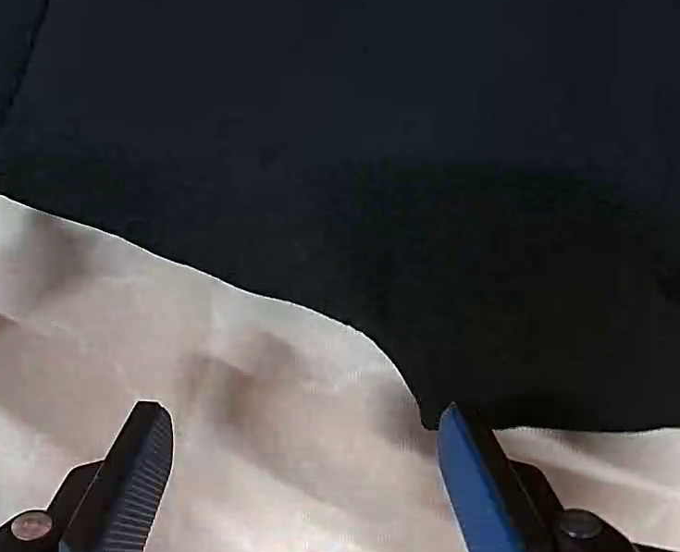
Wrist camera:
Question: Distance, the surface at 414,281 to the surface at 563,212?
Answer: About 50 mm.

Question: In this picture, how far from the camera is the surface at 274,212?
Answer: About 185 mm.

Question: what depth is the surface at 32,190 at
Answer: About 206 mm.

